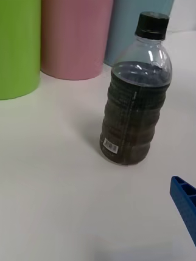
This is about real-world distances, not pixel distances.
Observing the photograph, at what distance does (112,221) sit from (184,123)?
0.236 m

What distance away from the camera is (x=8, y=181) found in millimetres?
279

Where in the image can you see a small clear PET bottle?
(134, 93)

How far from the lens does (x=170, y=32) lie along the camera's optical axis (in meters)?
0.873

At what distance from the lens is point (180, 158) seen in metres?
0.343

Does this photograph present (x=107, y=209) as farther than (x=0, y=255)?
Yes

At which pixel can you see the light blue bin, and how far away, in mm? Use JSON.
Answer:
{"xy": [141, 2], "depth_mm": 477}

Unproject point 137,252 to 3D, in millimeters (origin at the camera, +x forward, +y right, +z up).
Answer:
(231, 36, -114)

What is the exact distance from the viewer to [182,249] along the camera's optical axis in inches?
9.44

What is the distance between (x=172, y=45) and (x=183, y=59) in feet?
0.361

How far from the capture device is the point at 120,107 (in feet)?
0.899

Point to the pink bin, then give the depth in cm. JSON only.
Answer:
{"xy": [77, 15], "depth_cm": 42.0}

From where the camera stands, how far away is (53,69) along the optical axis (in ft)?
1.611

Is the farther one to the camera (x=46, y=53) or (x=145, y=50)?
(x=46, y=53)

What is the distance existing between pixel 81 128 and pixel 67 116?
0.040 metres

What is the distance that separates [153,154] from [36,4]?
29.6 cm

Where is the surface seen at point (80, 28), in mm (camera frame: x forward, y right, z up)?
(437, -32, 191)

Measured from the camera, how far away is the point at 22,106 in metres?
0.406

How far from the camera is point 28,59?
0.402 metres

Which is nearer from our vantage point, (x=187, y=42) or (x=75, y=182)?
(x=75, y=182)
